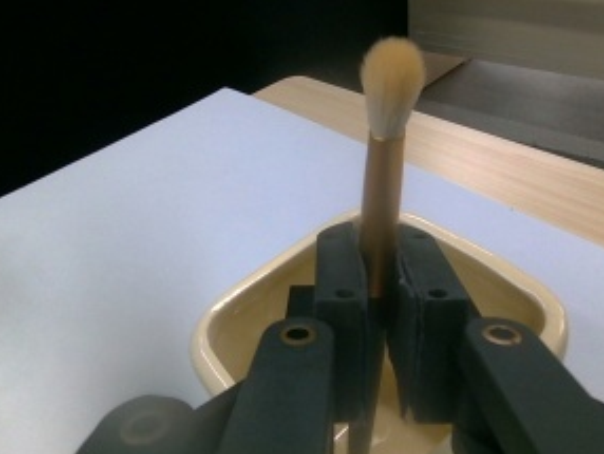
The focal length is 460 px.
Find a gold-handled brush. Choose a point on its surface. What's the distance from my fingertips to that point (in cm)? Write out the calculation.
Where the fingertips would meet: pixel (367, 260), depth ≈ 11.2 cm
Gold-handled brush: pixel (391, 72), depth ≈ 8.0 cm
Ahead = object depth - fingertip depth = 8.0 - 11.2 = -3.2 cm
Right of the fingertips ≈ 0.2 cm
Down from the fingertips ≈ -3.5 cm
Total distance = √(ahead² + right² + down²) = √((-3.2)² + 0.2² + (-3.5)²) = 4.7 cm
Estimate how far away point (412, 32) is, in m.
1.588
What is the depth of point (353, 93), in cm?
53.7
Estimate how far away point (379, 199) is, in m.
0.091
